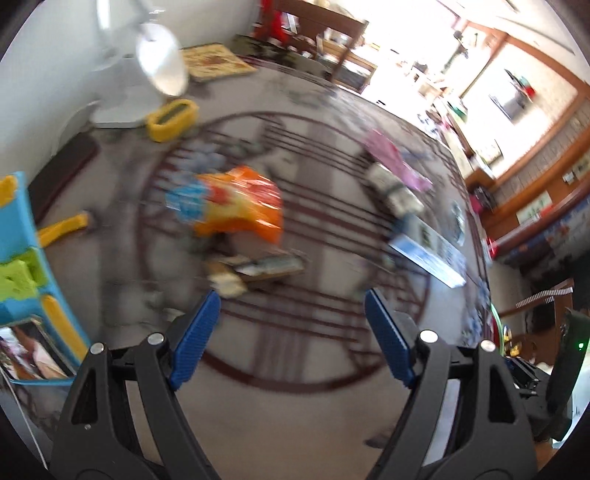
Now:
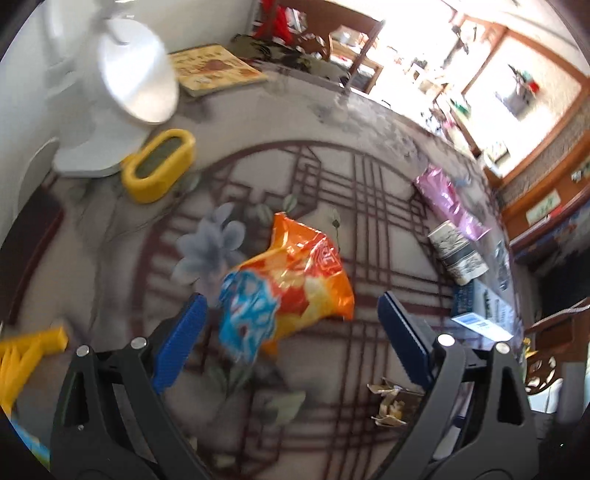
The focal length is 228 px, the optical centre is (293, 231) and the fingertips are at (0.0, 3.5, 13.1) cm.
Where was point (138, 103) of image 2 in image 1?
[158, 80]
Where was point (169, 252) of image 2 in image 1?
[171, 167]
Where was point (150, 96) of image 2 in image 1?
[167, 76]
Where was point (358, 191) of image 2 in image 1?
[311, 145]
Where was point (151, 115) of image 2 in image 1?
[168, 89]
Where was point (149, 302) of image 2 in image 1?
[153, 194]
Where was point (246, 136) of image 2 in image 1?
[233, 108]
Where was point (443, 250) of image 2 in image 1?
[378, 187]
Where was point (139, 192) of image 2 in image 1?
[157, 132]
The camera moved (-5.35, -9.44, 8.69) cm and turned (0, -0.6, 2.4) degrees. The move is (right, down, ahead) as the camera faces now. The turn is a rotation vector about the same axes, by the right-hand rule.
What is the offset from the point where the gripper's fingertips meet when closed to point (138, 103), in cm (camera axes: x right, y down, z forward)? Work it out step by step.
Match in image 1: (158, 80)
Lens distortion: too large to triangulate
Estimated depth ≈ 16.9 cm
Right of the camera ≈ -16.4 cm
Down from the camera ≈ -13.5 cm
From the fingertips = (right, down, depth) - fingertips = (-16.4, -13.5, 16.9) - (0.0, 3.5, 13.1) = (-16.4, -17.0, 3.8) cm
Between the fingers? no
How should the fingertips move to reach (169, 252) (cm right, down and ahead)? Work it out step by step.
Match in image 1: (171, 167)
Lens distortion: too large to triangulate
Estimated depth ≈ 17.4 cm
Right of the camera ≈ -10.7 cm
Down from the camera ≈ 1.7 cm
From the fingertips = (right, down, depth) - fingertips = (-10.7, 1.7, 17.4) - (0.0, 3.5, 13.1) = (-10.7, -1.8, 4.3) cm
Between the fingers? no
